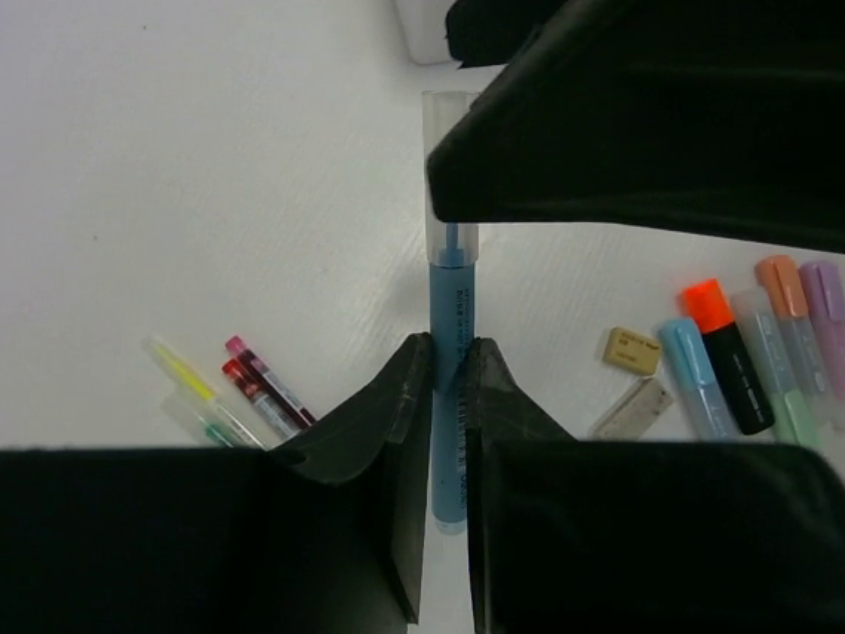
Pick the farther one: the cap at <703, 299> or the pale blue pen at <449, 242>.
the cap

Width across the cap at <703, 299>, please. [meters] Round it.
roughly 0.03 metres

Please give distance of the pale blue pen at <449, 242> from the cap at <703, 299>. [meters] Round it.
roughly 0.30 metres

